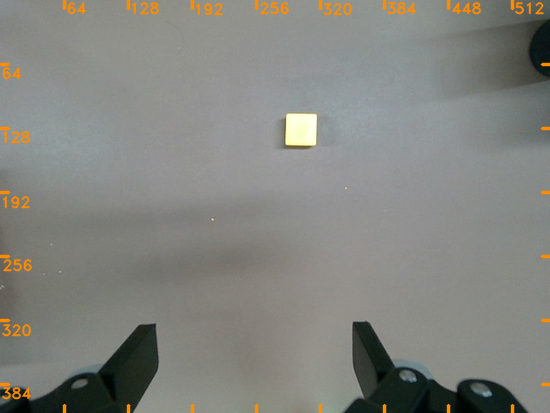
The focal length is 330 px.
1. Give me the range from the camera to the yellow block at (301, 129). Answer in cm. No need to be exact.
53 cm
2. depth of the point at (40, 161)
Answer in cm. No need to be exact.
60 cm
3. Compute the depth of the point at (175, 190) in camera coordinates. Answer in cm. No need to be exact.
60 cm
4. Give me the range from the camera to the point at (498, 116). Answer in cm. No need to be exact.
56 cm
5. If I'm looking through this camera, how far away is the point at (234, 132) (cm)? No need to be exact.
58 cm
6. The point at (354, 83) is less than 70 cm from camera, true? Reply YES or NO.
YES
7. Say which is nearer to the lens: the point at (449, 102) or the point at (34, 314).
the point at (449, 102)
